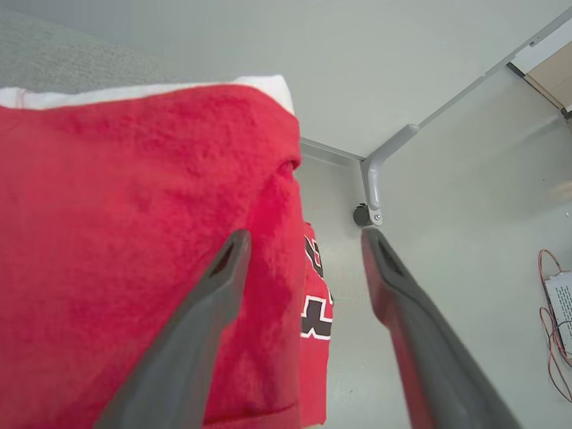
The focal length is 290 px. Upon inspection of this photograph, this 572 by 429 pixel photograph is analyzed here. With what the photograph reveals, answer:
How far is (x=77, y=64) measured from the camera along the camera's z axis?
0.217 metres

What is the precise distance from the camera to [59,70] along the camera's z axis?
0.677ft

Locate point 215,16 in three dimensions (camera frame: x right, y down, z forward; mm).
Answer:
(-111, -315, 465)

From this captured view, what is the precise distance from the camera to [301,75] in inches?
22.72

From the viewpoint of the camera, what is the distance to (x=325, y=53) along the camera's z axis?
53.2 cm

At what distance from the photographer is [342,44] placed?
0.516 meters

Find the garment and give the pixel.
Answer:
(92, 238)

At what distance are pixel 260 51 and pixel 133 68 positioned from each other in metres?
0.338

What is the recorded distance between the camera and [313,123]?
2.310ft

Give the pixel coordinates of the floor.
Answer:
(448, 179)

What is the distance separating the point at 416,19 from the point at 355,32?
100mm

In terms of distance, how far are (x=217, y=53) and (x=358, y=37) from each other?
0.249m

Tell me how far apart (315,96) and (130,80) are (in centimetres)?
46.0

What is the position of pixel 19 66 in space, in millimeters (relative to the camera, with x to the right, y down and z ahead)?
(-177, -99, 192)

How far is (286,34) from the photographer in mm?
495

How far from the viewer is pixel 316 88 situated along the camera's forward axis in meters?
0.605
